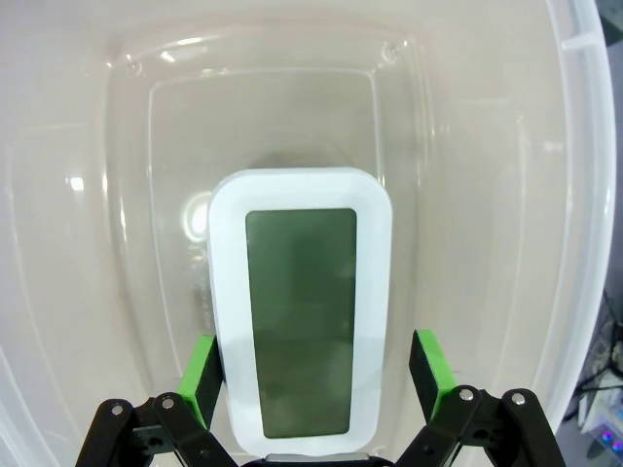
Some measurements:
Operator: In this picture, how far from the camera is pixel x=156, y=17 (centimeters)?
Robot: ~14.4 centimetres
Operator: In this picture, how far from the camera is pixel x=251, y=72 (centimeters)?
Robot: ~15.8 centimetres
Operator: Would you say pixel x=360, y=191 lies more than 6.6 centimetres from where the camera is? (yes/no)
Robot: yes
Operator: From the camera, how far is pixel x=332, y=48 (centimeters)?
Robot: ~15.8 centimetres
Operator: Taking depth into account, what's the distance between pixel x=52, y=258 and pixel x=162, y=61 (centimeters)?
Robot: ~12.7 centimetres
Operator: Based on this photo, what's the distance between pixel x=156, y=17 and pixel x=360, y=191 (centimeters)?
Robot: ~13.8 centimetres
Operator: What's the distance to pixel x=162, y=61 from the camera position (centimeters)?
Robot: ~15.2 centimetres
